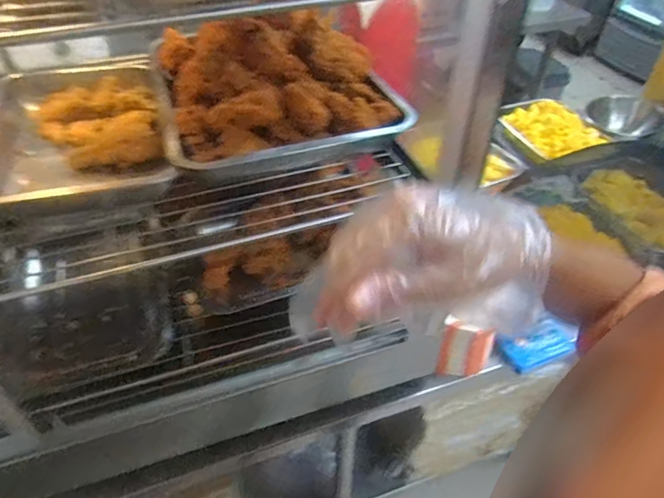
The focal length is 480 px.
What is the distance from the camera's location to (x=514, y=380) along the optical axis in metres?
0.997

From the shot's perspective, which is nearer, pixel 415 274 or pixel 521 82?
pixel 415 274

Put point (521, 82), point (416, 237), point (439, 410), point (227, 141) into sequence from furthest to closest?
point (521, 82), point (439, 410), point (227, 141), point (416, 237)

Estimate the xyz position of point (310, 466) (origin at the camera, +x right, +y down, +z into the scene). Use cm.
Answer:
(-5.3, 55.0, 121.4)

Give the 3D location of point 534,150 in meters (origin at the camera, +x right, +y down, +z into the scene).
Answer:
(0.516, -0.251, 1.221)

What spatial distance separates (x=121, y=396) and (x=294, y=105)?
15.88 inches

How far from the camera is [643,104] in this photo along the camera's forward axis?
1426mm

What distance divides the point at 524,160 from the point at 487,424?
634 millimetres

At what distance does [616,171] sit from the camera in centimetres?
110.6

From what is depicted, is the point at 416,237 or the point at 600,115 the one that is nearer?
the point at 416,237

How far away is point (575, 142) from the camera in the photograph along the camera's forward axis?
47.25 inches

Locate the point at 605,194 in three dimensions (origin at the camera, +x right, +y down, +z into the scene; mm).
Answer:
(607, -120, 1065)

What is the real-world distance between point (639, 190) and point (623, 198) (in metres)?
0.055

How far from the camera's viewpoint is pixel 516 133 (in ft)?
4.151

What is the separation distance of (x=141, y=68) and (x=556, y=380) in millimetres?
997

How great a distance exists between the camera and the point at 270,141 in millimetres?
561

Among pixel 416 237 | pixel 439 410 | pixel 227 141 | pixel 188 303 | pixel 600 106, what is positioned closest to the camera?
pixel 416 237

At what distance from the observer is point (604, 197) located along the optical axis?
3.468 feet

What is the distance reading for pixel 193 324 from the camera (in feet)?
2.023

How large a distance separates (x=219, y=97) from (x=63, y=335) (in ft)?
1.185

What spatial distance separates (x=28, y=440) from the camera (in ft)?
1.758

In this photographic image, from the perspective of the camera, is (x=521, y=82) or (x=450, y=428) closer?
(x=450, y=428)

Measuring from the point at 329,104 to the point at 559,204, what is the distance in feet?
2.226
